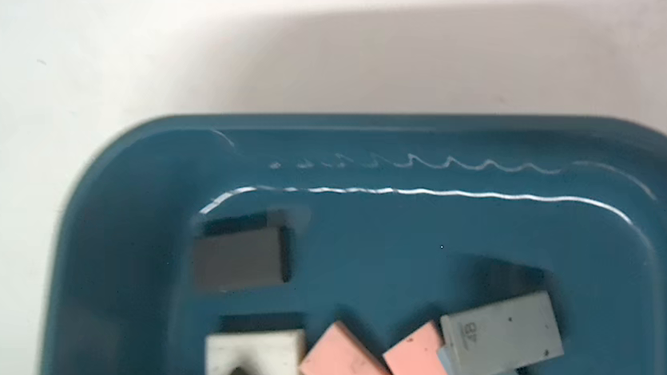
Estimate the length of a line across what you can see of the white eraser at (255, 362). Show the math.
Physical size ≈ 4.5 cm
Edges: (205, 364), (300, 361)
Size in the image = √((300 − 205)² + (364 − 361)²) = 95 px
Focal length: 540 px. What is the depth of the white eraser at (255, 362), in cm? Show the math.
Depth = focal length × physical size ÷ size in the image = 540 × 4.5 ÷ 95 = 25.6 cm
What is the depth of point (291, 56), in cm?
26.8
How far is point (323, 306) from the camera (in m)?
0.246
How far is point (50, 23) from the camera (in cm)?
30.0
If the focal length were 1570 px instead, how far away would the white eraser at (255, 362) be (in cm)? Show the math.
Depth = focal length × physical size ÷ size in the image = 1570 × 4.5 ÷ 95 = 74.4 cm
